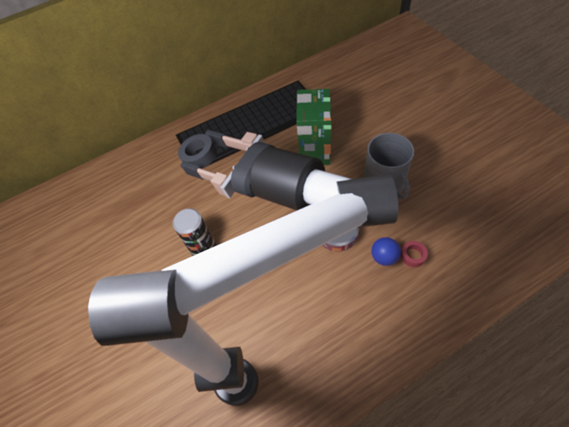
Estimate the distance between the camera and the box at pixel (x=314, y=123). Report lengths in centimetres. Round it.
It's roughly 80 centimetres from the lens.
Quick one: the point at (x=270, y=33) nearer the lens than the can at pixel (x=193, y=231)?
No.
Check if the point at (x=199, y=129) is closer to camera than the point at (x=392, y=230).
No.
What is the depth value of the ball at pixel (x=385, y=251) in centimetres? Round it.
About 73 centimetres.
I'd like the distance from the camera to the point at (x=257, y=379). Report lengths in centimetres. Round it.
Its depth is about 66 centimetres.
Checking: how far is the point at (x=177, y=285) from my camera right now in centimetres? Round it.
The point at (x=177, y=285) sits about 32 centimetres away.
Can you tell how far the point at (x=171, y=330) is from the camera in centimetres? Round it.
Somewhere near 30 centimetres.
